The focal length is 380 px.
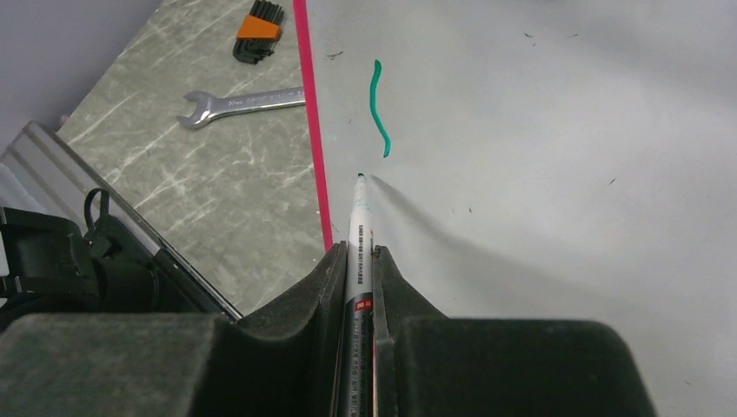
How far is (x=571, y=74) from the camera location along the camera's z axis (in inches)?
5.53

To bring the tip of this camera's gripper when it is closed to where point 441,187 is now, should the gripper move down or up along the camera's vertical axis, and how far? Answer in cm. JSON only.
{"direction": "up", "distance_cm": 2.8}

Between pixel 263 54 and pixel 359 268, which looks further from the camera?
pixel 263 54

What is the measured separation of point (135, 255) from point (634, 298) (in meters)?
0.42

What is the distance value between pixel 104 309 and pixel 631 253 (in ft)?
1.18

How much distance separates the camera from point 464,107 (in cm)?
16.1

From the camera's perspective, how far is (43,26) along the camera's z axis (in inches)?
16.97

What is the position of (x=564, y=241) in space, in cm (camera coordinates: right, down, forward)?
(9.0, 1.6, 17.8)

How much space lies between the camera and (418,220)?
0.654 feet

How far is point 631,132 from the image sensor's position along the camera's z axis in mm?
144

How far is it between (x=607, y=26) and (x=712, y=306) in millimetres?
137

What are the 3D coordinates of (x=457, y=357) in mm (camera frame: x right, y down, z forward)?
(7, 13, 31)

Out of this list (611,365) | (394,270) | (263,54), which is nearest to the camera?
(611,365)

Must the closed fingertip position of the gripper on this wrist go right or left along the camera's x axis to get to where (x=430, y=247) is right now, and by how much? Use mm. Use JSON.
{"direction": "right", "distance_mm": 36}

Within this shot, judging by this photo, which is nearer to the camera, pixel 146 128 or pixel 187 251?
pixel 187 251

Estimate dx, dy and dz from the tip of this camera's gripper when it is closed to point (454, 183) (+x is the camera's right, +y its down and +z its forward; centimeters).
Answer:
(4.4, -3.0, 3.2)

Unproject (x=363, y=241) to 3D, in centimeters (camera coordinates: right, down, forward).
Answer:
(-0.4, 1.3, 14.0)

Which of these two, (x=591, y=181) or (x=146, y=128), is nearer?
(x=591, y=181)

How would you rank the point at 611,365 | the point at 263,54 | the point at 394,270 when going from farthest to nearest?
the point at 263,54 > the point at 394,270 > the point at 611,365

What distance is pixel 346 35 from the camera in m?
0.16

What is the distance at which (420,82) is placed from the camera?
161mm

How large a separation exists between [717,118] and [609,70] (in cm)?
4.0

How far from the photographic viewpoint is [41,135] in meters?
0.46

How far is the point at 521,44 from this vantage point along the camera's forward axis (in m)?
0.14

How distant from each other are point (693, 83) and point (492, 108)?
0.221 ft

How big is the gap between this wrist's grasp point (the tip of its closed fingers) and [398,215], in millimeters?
57

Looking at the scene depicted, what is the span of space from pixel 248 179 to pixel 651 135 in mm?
334
